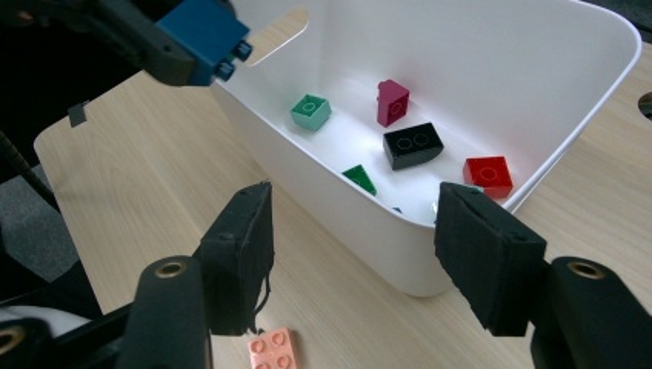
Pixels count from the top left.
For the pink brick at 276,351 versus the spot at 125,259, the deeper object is the spot at 125,259.
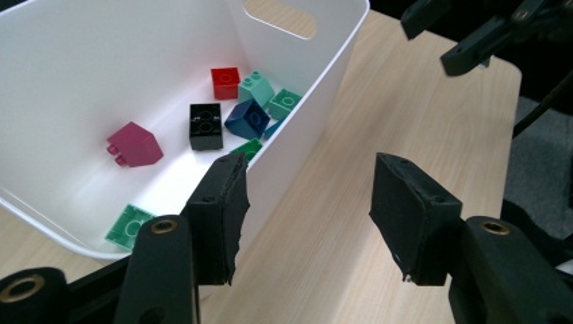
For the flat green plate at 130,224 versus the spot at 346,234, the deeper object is the spot at 346,234.
